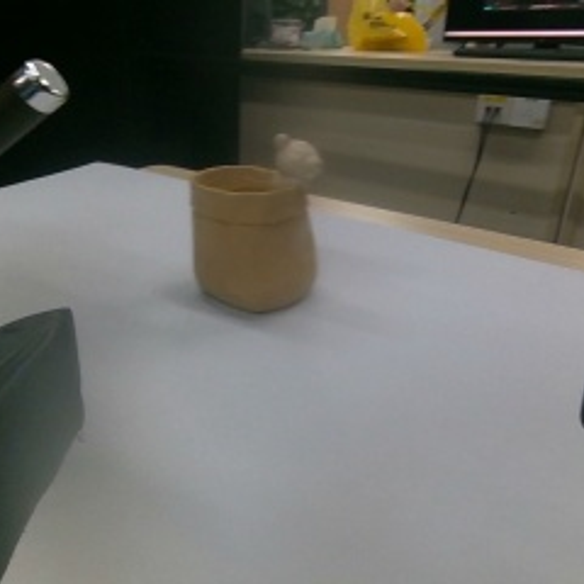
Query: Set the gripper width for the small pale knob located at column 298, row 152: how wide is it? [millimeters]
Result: about 30 millimeters
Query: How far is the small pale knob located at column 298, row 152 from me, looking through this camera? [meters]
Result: about 0.32 meters
